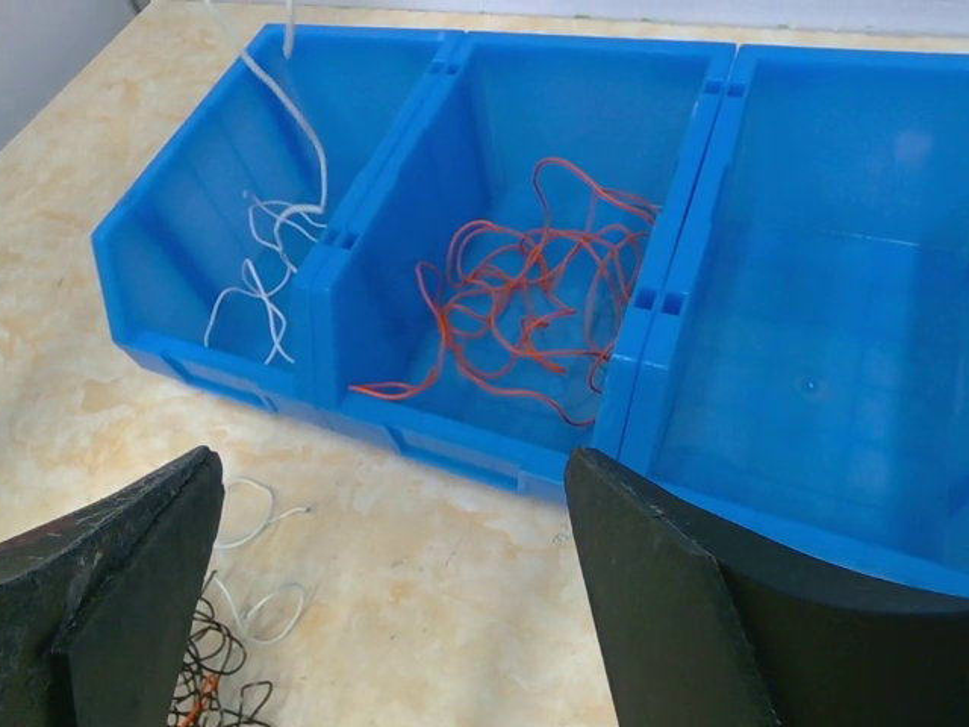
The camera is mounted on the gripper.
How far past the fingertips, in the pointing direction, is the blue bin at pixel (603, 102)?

28.2 centimeters along the approach axis.

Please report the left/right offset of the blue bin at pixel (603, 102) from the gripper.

Something like 11.5 centimeters to the right.

